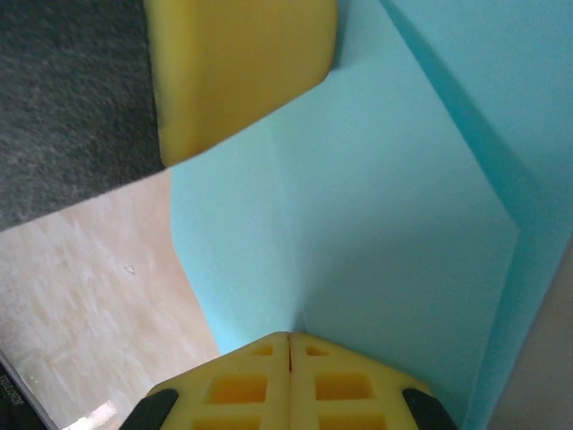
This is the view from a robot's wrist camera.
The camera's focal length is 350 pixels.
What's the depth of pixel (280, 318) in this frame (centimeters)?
9.5
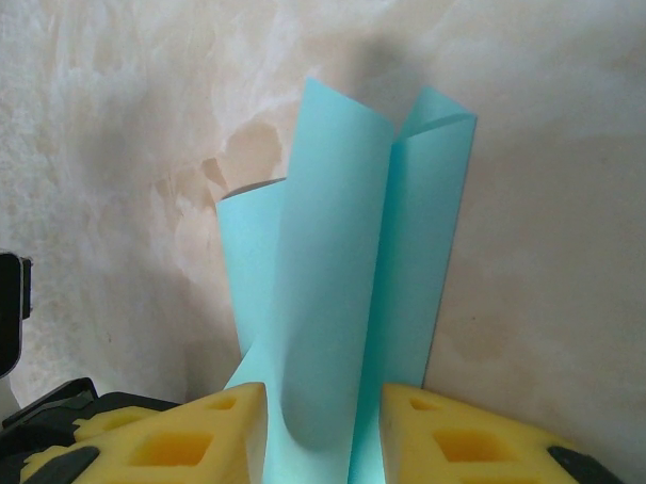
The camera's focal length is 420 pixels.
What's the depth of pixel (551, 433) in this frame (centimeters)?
7.0
